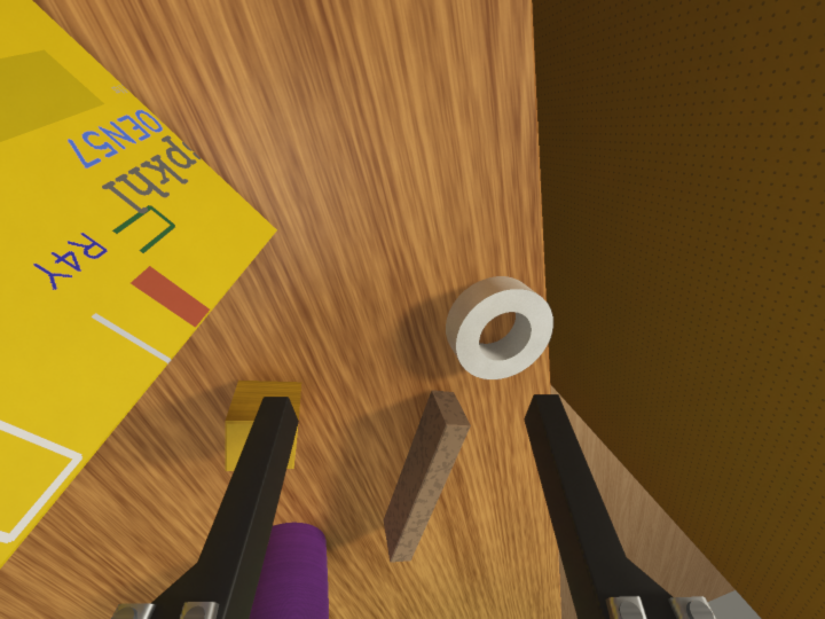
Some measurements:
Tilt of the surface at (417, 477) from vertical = 1 deg
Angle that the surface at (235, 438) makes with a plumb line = 90 deg
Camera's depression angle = 60 deg
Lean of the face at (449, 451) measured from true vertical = 90 deg
